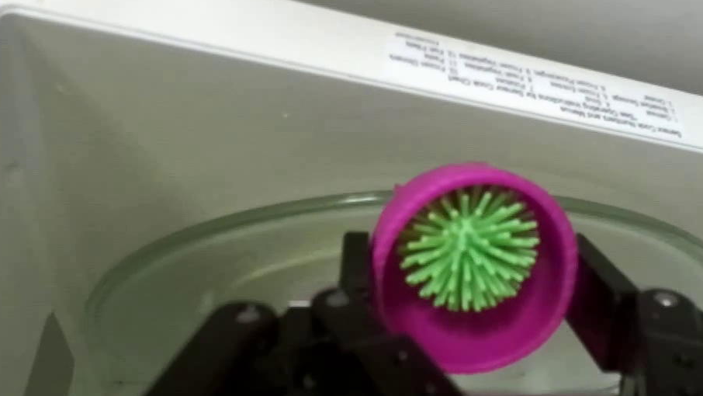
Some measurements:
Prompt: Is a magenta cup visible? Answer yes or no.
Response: yes

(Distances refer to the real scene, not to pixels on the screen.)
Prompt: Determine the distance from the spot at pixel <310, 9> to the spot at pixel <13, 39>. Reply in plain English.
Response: The spot at pixel <310, 9> and the spot at pixel <13, 39> sit about 3.7 in from each other.

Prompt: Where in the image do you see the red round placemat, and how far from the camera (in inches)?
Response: I can't tell, because I don't see any red round placemat.

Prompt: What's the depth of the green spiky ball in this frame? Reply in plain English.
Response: From the lens, the green spiky ball is about 6.4 in away.

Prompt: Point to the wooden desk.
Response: I don't see the wooden desk anywhere in the frame.

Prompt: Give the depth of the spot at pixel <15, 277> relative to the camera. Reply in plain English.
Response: The spot at pixel <15, 277> sits 8.8 in from the camera.

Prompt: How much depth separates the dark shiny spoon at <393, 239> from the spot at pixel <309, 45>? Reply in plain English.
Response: I don't see the dark shiny spoon anywhere in the frame.

